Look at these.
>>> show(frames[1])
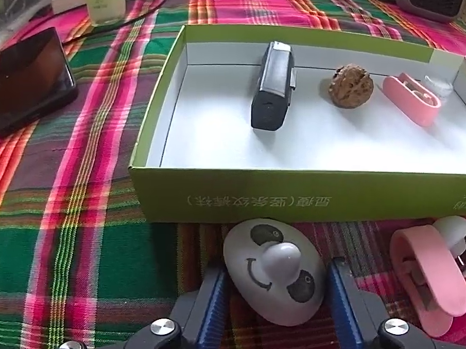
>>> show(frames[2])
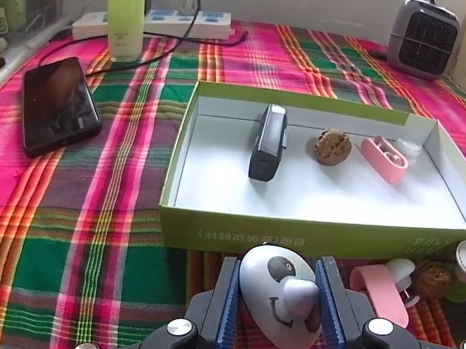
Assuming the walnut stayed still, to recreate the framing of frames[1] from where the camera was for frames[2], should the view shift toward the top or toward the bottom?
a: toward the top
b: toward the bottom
b

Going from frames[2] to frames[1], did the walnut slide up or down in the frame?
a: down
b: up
b

